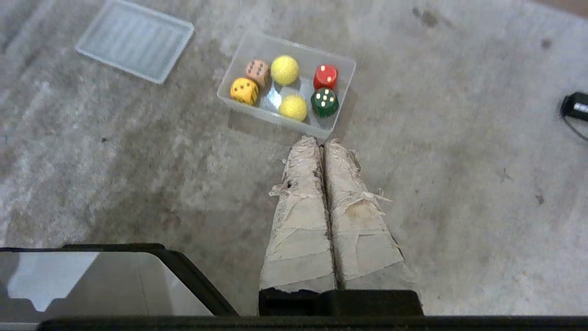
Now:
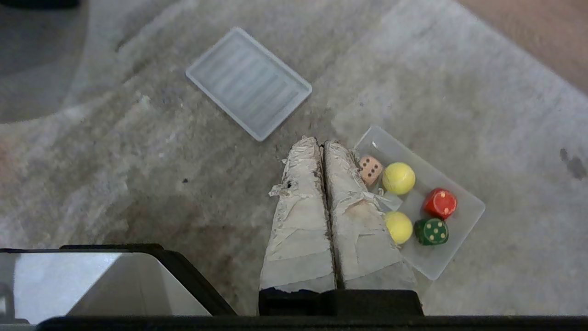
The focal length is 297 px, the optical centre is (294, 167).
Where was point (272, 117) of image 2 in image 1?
[167, 61]
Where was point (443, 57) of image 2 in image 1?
out of view
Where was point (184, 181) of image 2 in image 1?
[103, 140]
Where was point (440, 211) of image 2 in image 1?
[324, 81]
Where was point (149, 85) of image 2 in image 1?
[45, 72]
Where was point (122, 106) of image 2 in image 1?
[25, 98]
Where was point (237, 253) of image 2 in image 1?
[168, 182]
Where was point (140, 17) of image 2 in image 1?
[17, 16]
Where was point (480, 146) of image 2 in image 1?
[349, 27]
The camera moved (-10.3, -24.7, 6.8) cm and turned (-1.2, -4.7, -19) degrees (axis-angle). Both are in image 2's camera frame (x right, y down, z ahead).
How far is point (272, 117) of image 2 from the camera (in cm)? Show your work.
Match in image 1: (167, 61)
Lens distortion: small
Corrected for the turn = (167, 61) rotated by (1.2, 4.7, 19) degrees = (235, 26)
Disparity in y = 26 − 117 = -91 px
Pixels from centre = 26 − 167 = -141 px
Depth = (focal length × move down − pixels from centre × move ahead) / disparity = (297 × (-24.7) − (-141) × 6.8) / (-91) = (-7335.9 − (-958.8)) / (-91) = -6377.1 / (-91) = 70.1 cm
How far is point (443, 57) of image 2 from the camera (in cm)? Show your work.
Match in image 1: out of view, so can't triangulate
Estimated depth ≈ 70.5 cm
